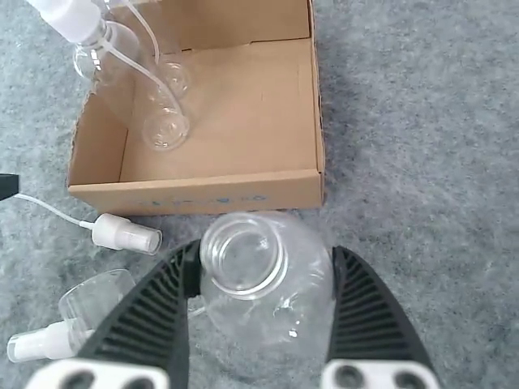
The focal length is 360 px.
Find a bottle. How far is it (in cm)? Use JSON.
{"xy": [268, 283], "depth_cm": 11.9}
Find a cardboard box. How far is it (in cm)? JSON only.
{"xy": [251, 156], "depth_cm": 34.8}
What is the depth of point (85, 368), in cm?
7.8
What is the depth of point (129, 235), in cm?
29.7
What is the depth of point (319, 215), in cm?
31.7
